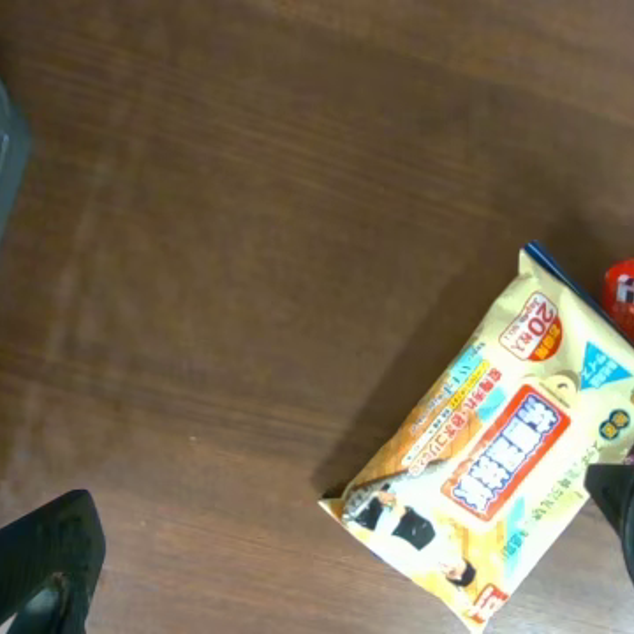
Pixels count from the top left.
1. How far sideways must you move the gripper to be aligned with the packet at pixel column 464, row 499 (meters)?
right 0.048 metres
2. Given the gripper's current pointing direction, how far ahead of the fingertips is the packet at pixel column 464, row 499 (meters)?
approximately 0.191 metres
